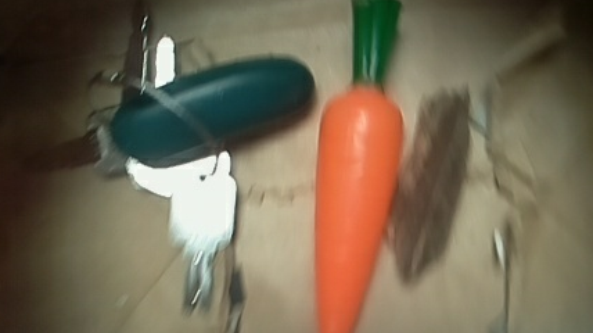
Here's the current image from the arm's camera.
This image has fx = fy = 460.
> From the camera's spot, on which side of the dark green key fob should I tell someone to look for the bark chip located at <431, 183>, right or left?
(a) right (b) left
(a)
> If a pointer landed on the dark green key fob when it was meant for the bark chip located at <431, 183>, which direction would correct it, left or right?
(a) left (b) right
(b)
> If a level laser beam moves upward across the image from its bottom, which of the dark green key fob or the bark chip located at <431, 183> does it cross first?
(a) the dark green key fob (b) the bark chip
(b)
